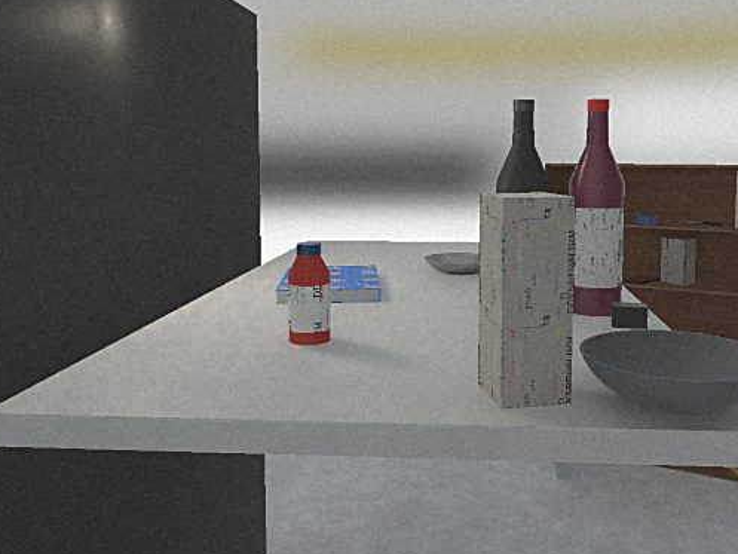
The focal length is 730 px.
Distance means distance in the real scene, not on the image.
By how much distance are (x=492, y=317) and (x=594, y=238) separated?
0.381 m

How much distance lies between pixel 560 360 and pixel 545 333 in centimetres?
2.9

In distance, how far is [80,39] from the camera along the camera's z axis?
40.80 inches

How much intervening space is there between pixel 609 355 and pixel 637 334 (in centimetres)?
4.5

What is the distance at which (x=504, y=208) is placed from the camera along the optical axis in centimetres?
62.2

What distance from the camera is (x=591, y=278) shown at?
3.252ft

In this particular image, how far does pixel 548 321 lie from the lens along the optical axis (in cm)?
64.6

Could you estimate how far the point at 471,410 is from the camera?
2.138 feet

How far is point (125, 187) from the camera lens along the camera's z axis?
46.70 inches

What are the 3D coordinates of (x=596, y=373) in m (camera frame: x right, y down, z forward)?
(0.204, 0.087, 0.650)

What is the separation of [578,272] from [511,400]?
1.324 feet

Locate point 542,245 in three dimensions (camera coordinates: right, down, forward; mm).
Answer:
(154, -27, 633)

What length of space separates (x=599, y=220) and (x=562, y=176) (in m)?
1.814

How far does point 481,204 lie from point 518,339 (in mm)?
132

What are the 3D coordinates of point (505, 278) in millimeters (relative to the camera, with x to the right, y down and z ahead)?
(120, 1, 633)

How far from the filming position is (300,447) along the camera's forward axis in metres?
0.642

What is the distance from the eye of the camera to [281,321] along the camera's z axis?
100.2 centimetres

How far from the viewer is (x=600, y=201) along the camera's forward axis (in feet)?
3.183
